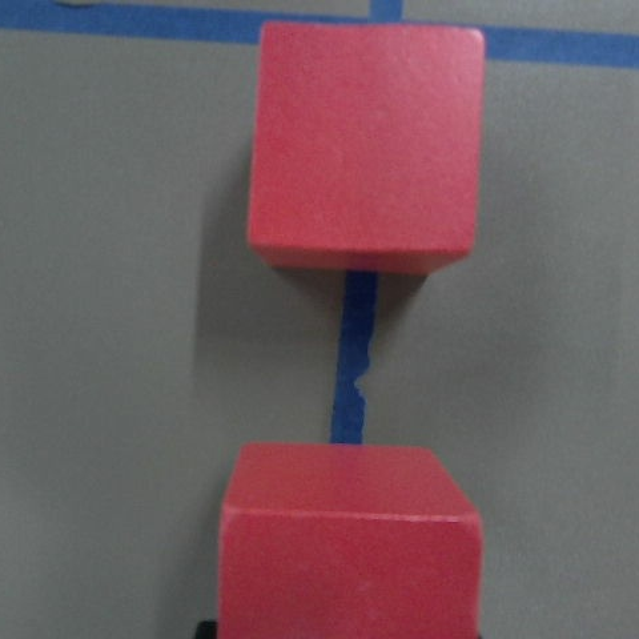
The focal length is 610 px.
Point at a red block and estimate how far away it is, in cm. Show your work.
Location: (349, 542)
Opposite edges: (220, 541), (481, 541)
Span in the image = 481 - 220 = 261 px
Actual span ≈ 4.8 cm
Distance from the camera = focal length * actual span / span in the image = 610 * 4.8 / 261 = 11.2 cm
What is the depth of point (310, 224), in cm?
13.3
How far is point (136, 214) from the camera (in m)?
0.188
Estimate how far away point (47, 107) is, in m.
0.190
